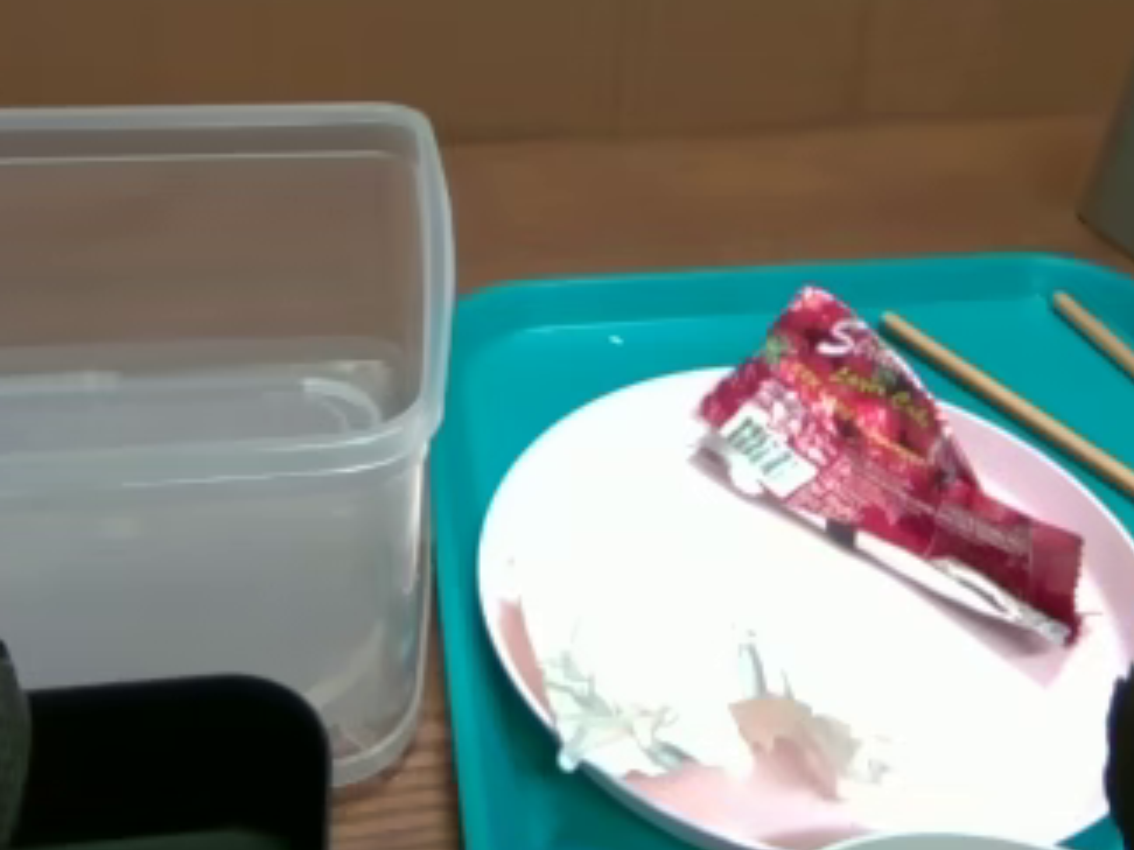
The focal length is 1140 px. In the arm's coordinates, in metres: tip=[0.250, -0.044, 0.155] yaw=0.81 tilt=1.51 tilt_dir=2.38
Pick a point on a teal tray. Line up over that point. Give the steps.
Teal tray: at (558, 341)
Where the gripper would land: below the image
Gap right in the image ≈ 0.001 m
Gap up in the image ≈ 0.309 m
Image right, in the arm's axes = (cos(yaw), sin(yaw)) = (cos(0.81), sin(0.81)) = (0.689, 0.724)
Image up, in the arm's axes = (-sin(yaw), cos(yaw)) = (-0.724, 0.689)
Move = gap right × image right + gap up × image up = 0.001 × (0.689, 0.724) + 0.309 × (-0.724, 0.689) = (-0.223, 0.214) m
Goal = tip + move = (0.250, -0.044) + (-0.223, 0.214) = (0.027, 0.170) m
Distance to move = √((-0.223)² + 0.214²) = 0.309 m
Lined up to begin with (within 0.02 m)? 0.309 ≥ 0.02, so no
